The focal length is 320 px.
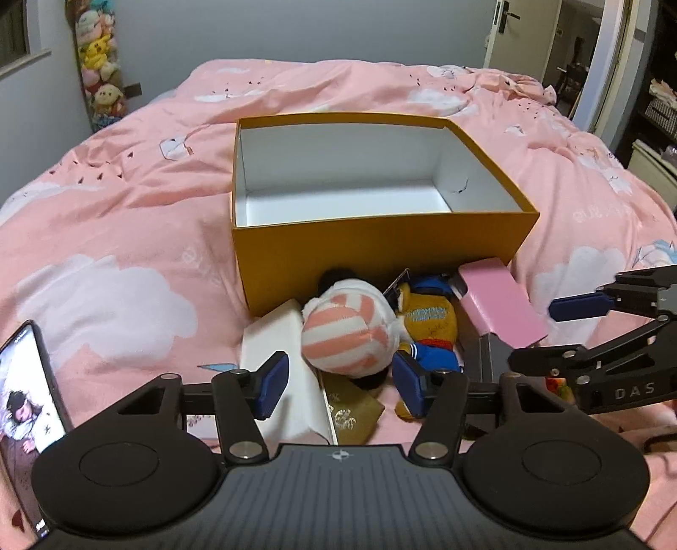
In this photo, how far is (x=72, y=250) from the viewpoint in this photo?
19.0 cm

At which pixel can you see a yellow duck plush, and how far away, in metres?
[427, 325], 0.265 metres

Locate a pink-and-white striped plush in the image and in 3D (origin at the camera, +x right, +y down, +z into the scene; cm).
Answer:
(350, 330), at (0.6, 2.9, 19.4)

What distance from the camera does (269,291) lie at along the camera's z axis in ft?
0.868

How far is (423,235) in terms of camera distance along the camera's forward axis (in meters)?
0.262

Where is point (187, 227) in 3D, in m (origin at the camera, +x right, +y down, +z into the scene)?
(-0.147, -0.053, 0.276)

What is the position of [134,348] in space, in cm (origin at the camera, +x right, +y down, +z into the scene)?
(-12.7, 4.0, 16.2)

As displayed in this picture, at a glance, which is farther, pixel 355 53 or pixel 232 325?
pixel 355 53

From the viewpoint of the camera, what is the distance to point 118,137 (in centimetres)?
41.9

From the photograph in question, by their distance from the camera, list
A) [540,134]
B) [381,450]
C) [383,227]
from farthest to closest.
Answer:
[540,134] > [383,227] > [381,450]

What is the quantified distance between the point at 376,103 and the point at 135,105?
176.9 cm

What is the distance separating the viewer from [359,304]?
20.6 centimetres

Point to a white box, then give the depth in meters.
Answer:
(283, 338), 0.244 meters

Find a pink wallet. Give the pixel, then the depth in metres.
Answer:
(499, 305), 0.276 metres

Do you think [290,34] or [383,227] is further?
[290,34]

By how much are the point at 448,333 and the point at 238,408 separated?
0.226m

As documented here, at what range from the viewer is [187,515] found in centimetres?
3.9

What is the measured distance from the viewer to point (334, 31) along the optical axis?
139.2 cm

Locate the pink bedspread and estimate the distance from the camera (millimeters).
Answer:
[105,236], 221 millimeters

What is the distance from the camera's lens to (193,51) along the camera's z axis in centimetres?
130.5

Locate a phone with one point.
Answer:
[25,389]

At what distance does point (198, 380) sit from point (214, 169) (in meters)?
0.310

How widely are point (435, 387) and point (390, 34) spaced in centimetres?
203.5
